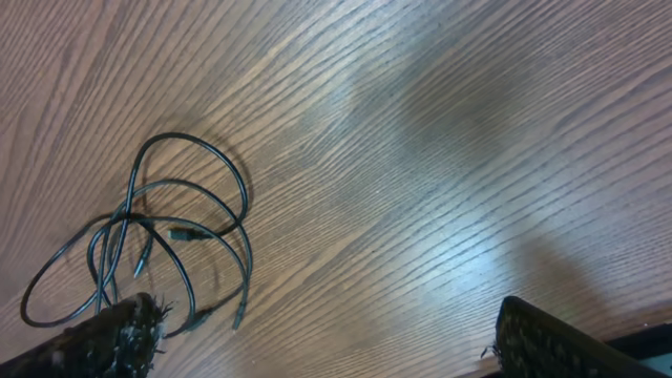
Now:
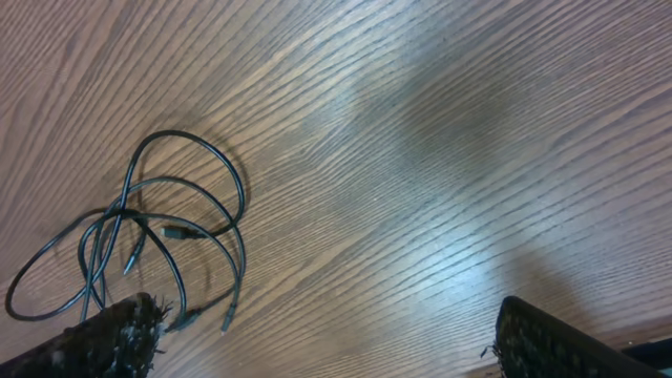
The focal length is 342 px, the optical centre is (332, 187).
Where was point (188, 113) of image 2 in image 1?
[187, 115]
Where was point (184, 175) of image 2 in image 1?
[186, 177]
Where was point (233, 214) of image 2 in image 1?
[237, 213]
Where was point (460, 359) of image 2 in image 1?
[472, 348]
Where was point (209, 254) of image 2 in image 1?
[216, 254]
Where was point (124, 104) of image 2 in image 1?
[123, 109]
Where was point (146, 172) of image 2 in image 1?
[149, 176]
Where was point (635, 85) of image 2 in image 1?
[640, 60]
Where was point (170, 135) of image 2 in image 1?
[170, 138]
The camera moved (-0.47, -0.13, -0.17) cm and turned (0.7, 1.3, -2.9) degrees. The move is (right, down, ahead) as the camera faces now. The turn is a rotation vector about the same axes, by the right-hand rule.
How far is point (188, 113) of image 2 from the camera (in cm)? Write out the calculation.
In image 1: (187, 115)
Lens distortion: small
With the camera's turn undone = (187, 115) rotated by (-0.7, -1.3, 2.9) degrees = (182, 111)
Disparity in x = 182 - 188 = -6 px, too small to triangulate
Estimated depth ≈ 29.8 cm
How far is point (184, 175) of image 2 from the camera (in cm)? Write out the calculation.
In image 1: (186, 177)
Lens distortion: small
With the camera's turn undone = (186, 177) rotated by (-0.7, -1.3, 2.9) degrees = (177, 173)
Disparity in x = 177 - 184 = -7 px, too small to triangulate
Estimated depth ≈ 32.4 cm
